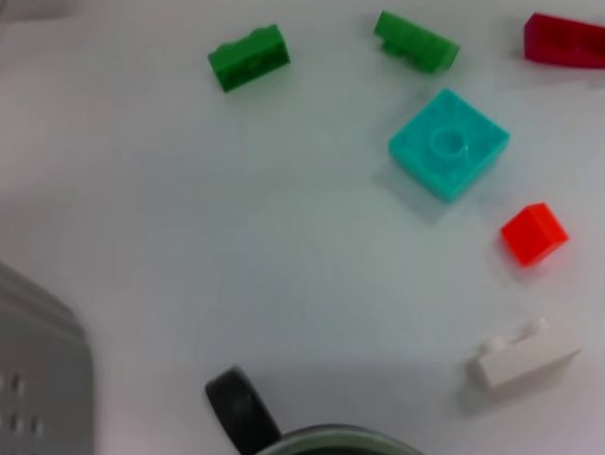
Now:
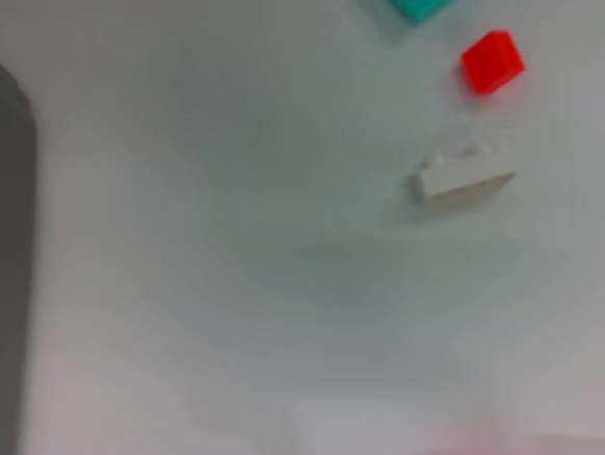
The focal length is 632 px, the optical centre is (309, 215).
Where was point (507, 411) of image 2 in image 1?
out of view
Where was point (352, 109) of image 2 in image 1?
[399, 295]
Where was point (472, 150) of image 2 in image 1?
[530, 328]
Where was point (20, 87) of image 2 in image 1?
[74, 314]
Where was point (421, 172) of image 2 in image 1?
[481, 359]
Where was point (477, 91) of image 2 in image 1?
[523, 263]
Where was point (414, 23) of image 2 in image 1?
[447, 202]
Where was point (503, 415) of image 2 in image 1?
out of view
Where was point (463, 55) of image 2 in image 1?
[502, 229]
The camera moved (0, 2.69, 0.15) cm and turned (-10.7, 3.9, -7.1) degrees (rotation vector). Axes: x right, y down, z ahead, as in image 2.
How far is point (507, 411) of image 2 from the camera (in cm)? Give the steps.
In image 1: out of view, so can't triangulate
Depth by eye ≈ 20.7 cm
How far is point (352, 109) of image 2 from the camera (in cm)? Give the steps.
In image 1: (399, 295)
Lens distortion: small
With the camera's turn undone = (399, 295) rotated by (10.7, -3.9, 7.1) degrees = (352, 184)
Disparity in y = 184 − 109 = 75 px
Pixels from centre = 184 − 215 = -31 px
Depth = (focal length × move down − pixels from centre × move ahead) ÷ disparity = (632 × 2.69 − (-31) × 0.15) ÷ 75 = (1700.08 − (-4.65)) ÷ 75 = 1704.73 ÷ 75 = 22.7 cm
